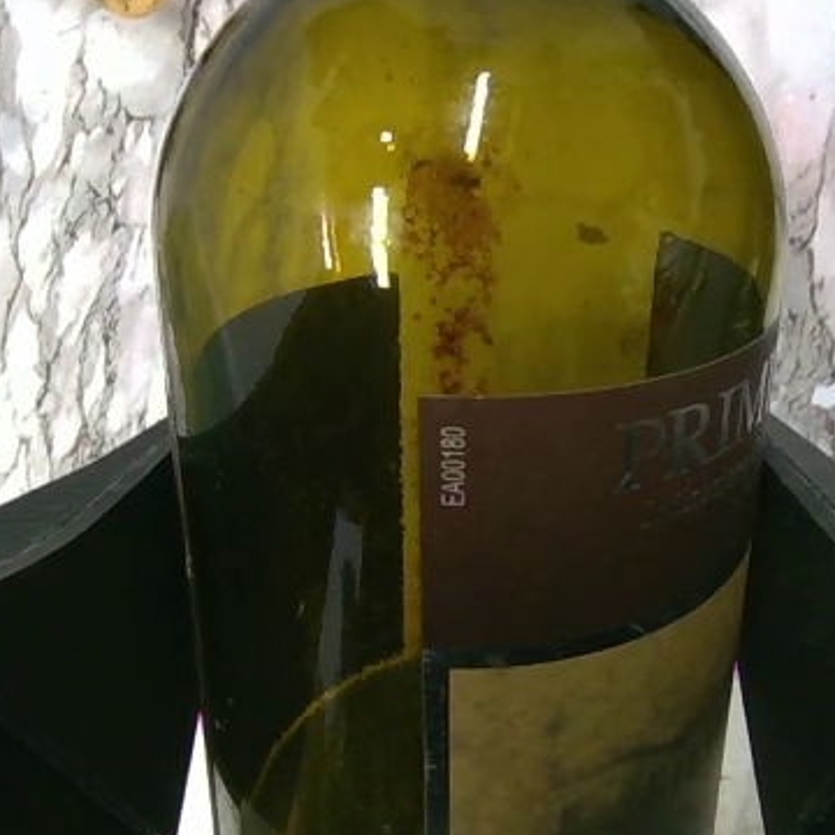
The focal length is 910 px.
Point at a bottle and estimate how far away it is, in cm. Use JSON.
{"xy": [472, 198], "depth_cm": 7.9}
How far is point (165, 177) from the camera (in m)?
0.096
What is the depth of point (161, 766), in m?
0.110
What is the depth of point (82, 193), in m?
0.323
